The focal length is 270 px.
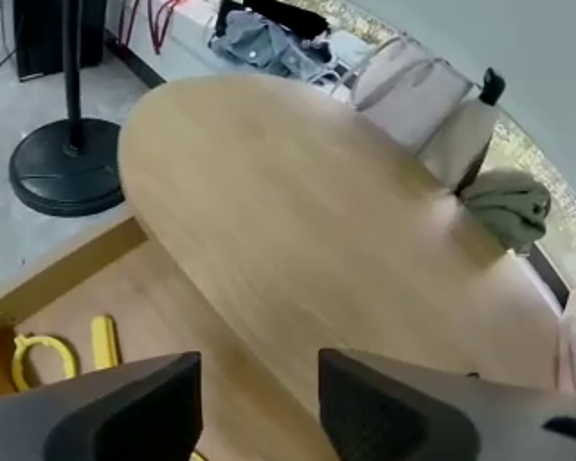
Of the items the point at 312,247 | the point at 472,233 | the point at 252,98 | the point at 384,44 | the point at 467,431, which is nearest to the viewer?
the point at 467,431

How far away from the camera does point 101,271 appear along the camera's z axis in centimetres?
24.3

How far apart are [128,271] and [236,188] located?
5.80 inches

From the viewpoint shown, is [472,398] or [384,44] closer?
[472,398]

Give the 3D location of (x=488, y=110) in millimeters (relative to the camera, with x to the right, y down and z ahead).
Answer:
(358, -205, 402)

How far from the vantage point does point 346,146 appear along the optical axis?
0.40 metres

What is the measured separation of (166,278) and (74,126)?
2.045ft

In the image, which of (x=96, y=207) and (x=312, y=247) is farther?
(x=96, y=207)

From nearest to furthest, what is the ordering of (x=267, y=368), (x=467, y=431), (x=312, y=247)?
(x=467, y=431)
(x=267, y=368)
(x=312, y=247)

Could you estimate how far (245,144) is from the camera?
0.949ft

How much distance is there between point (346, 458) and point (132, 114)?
1.034 feet

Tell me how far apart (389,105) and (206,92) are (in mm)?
401

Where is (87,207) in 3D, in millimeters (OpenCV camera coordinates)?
(-510, -55, 581)

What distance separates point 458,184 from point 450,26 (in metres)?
0.43

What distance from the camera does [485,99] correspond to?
393 mm

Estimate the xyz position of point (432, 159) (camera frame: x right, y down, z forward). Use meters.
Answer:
(0.302, -0.144, 0.524)

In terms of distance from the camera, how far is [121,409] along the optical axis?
49mm

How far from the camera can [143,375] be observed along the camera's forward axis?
6.6cm

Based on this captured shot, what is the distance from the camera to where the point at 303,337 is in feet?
0.61

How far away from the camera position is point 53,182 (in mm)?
548

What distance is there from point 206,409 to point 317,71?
2.524 feet

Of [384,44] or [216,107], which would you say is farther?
[384,44]

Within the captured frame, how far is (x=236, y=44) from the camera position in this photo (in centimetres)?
60.5
